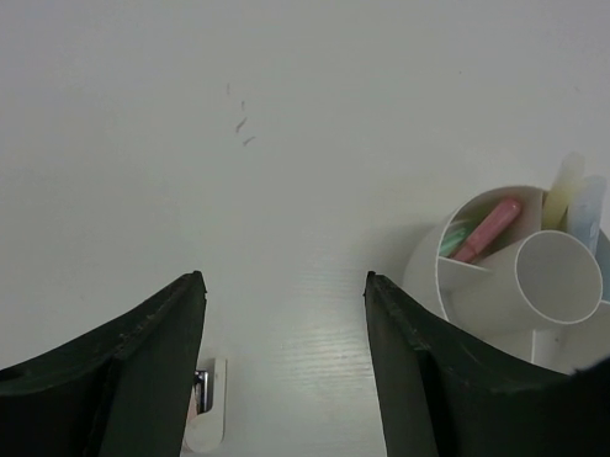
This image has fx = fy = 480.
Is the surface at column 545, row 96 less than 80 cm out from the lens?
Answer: yes
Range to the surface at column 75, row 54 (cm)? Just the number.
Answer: 43.9
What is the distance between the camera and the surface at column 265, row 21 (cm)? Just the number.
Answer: 48.3
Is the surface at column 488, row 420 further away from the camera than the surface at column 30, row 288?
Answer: no
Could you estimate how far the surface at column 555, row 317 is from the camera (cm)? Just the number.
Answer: 32.4
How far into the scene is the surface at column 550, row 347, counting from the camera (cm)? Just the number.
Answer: 39.1
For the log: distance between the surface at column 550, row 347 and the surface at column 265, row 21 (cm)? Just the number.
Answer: 39.9
